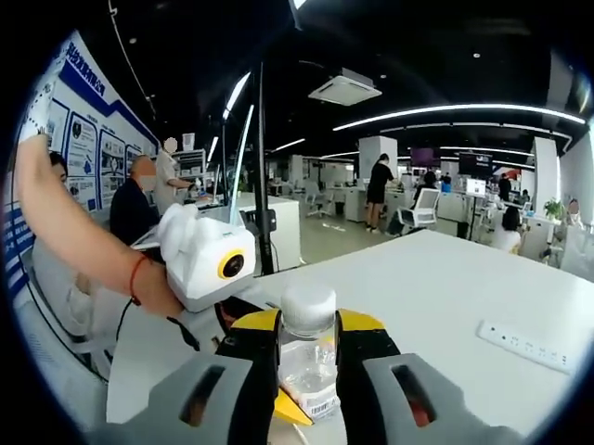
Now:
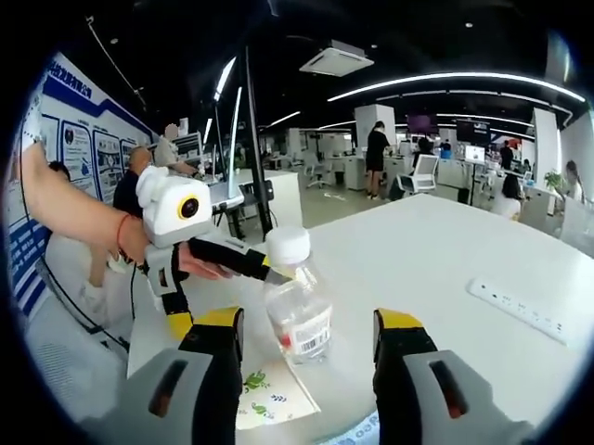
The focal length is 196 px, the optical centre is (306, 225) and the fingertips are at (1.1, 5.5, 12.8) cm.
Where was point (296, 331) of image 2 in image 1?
[307, 398]
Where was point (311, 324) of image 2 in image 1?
[326, 391]
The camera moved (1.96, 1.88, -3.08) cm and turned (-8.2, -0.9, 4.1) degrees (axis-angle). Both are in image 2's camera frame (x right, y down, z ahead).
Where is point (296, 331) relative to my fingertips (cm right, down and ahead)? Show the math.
Same point in image 1: (307, 398)
Lens distortion: too large to triangulate
Estimated depth ≈ 14.3 cm
Right of the camera ≈ -0.8 cm
Down from the camera ≈ 8.7 cm
From the fingertips = (right, down, depth) - fingertips = (-0.8, 8.7, 14.3) - (1.1, 5.5, 12.8) = (-1.9, 3.2, 1.5) cm
Between the fingers? no
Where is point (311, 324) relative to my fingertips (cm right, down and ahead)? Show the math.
Same point in image 1: (326, 391)
Lens distortion: too large to triangulate
Estimated depth ≈ 14.5 cm
Right of the camera ≈ 0.4 cm
Down from the camera ≈ 8.0 cm
From the fingertips = (right, down, depth) - fingertips = (0.4, 8.0, 14.5) - (1.1, 5.5, 12.8) = (-0.7, 2.5, 1.7) cm
Between the fingers? no
